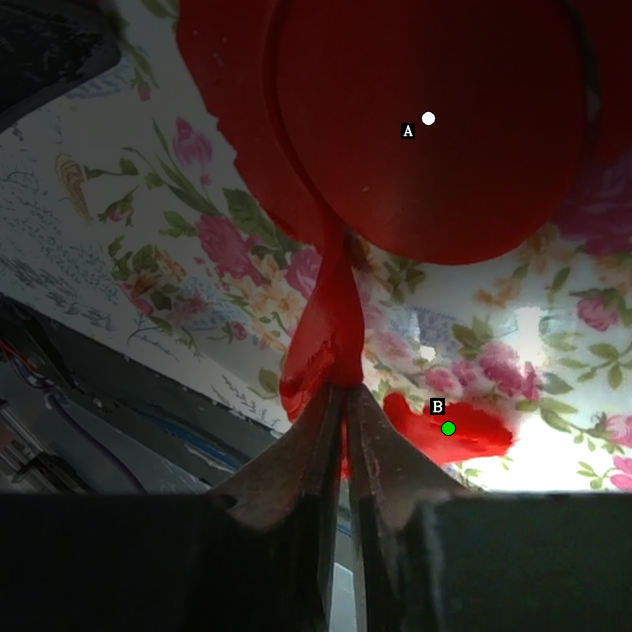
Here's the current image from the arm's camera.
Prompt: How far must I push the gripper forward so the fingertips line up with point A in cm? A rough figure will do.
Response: ~1 cm

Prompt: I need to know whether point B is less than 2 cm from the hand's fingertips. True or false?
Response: false

